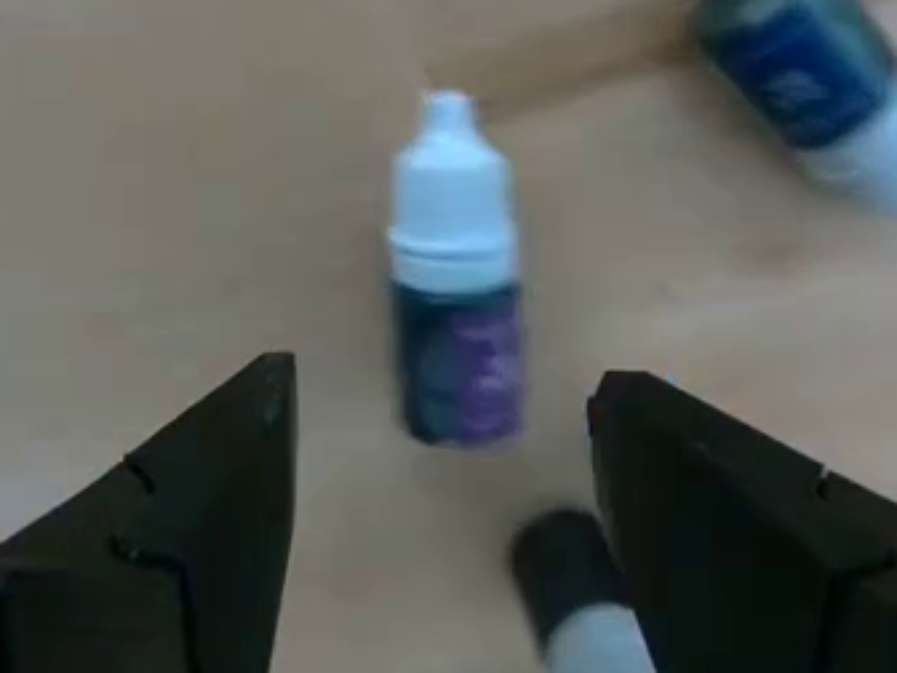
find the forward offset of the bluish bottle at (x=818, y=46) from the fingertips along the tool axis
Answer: Approximately 13 mm.
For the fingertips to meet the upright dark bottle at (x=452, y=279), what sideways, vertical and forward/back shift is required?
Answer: The upright dark bottle at (x=452, y=279) is 0 mm to the left, 12 mm up and 10 mm forward.
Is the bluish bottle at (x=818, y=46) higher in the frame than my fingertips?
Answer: Yes.
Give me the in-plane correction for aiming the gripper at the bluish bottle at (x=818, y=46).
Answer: Move 45 mm to the right and 42 mm up.
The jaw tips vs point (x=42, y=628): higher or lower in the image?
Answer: The jaw tips are higher in the image.
